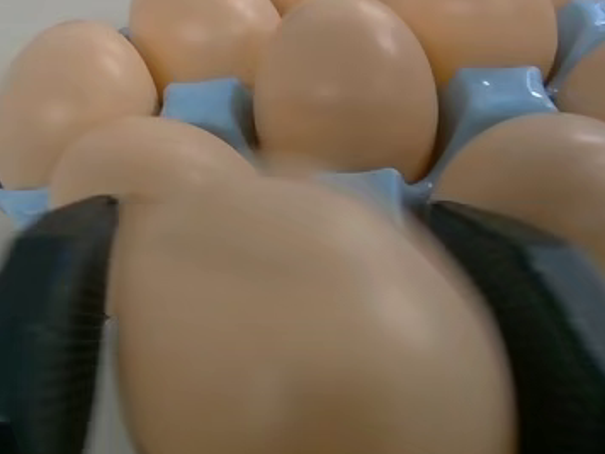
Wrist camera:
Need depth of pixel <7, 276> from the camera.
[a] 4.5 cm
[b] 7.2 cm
[b]
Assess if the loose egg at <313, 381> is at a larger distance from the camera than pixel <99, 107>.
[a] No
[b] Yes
[a]
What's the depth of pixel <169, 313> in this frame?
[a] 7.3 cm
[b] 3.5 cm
[a]
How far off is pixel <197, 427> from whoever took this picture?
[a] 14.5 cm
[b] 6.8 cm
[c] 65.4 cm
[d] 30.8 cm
[b]
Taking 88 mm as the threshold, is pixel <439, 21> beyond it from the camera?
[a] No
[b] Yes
[b]
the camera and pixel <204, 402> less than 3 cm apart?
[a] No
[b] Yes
[a]
